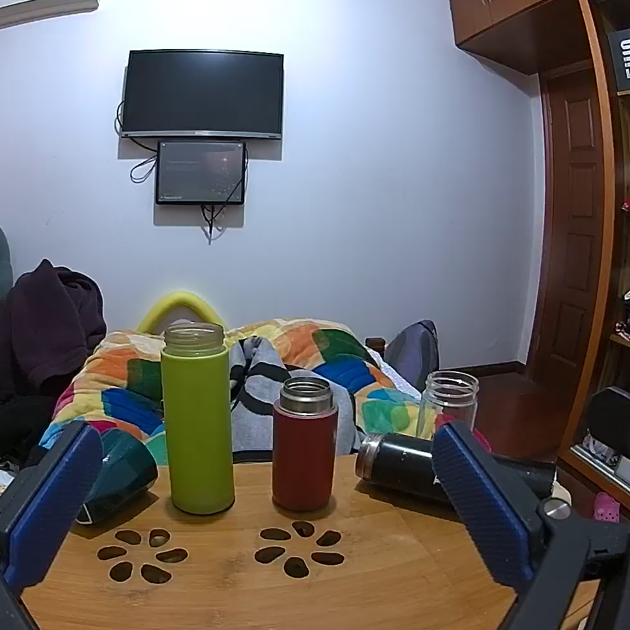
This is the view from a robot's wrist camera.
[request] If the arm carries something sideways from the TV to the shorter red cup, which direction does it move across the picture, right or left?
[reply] right
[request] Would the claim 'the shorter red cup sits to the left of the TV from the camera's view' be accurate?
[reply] no
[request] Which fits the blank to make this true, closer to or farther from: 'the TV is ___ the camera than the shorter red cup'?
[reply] farther from
